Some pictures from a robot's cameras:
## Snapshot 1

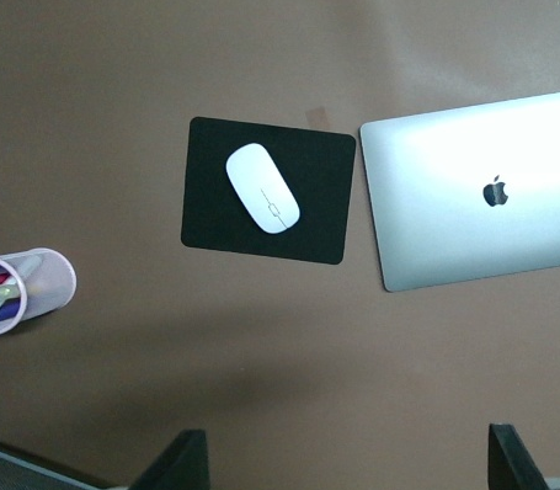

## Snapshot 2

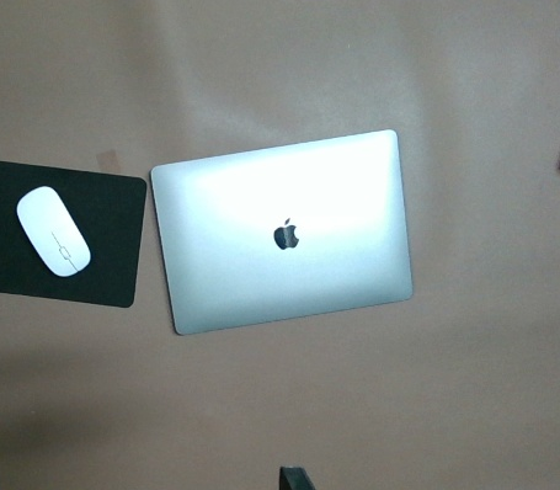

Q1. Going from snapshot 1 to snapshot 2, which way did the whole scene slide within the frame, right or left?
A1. left

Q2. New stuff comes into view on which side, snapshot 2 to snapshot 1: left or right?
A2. left

